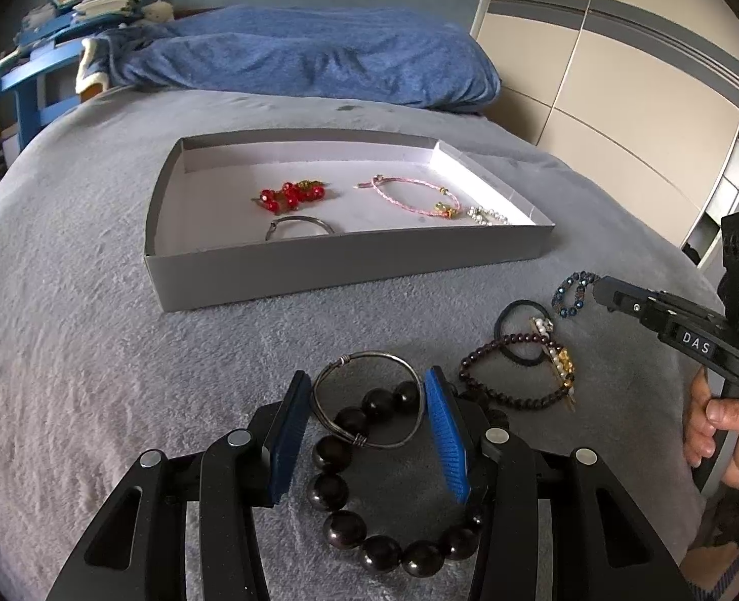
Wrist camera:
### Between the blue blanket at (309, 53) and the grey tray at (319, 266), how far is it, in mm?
About 903 mm

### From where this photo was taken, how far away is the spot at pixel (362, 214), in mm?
About 236 mm

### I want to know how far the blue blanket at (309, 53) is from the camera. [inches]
About 27.3 in

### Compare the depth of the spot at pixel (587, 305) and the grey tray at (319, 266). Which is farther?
The spot at pixel (587, 305)

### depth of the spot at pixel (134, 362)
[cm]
About 11.1 cm

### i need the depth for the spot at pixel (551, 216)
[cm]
About 35.4 cm

